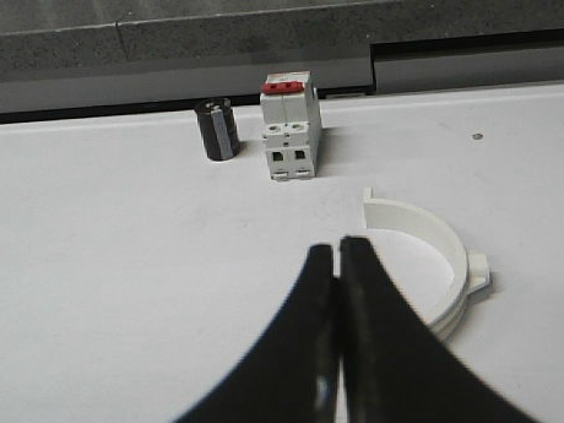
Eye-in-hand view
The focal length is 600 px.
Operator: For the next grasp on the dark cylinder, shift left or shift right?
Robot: The answer is left.
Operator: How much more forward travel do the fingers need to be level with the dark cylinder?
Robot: Estimated 36.1 cm.
